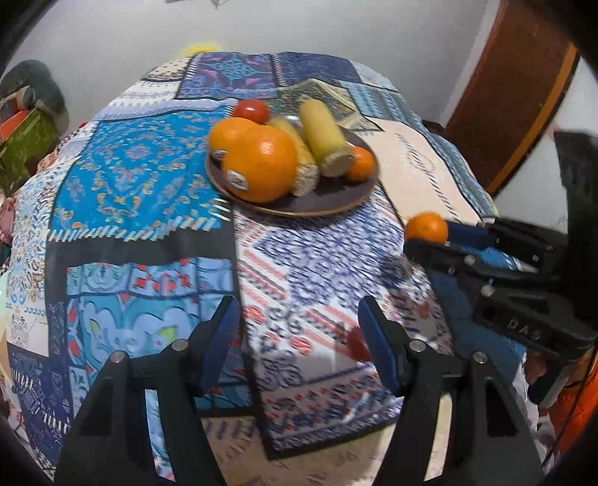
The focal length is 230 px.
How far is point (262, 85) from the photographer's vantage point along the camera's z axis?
390mm

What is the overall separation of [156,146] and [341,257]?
25.7cm

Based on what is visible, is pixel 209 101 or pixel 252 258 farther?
pixel 209 101

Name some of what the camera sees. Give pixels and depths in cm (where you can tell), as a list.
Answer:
- brown door (523,82)
- plate (317,204): 20.9 cm
- round table (111,209): 17.1 cm

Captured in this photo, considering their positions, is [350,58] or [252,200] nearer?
[252,200]

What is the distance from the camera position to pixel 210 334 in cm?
8.0

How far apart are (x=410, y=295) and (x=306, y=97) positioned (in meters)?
0.35

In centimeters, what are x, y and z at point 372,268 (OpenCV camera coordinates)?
(6.2, 2.4, 19.0)

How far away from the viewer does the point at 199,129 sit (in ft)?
0.89

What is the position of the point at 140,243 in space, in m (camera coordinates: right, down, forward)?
(-0.141, 0.002, 0.169)

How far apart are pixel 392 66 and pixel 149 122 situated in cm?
161.8

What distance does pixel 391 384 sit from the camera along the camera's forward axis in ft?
0.21

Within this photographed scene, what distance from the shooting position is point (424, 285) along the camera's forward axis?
0.18 meters

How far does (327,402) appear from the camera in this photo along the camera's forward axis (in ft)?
0.40

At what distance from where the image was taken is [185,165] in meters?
0.22

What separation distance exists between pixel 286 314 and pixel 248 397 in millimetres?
65

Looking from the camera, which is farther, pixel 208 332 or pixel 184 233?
pixel 184 233

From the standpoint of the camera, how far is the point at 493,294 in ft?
0.25
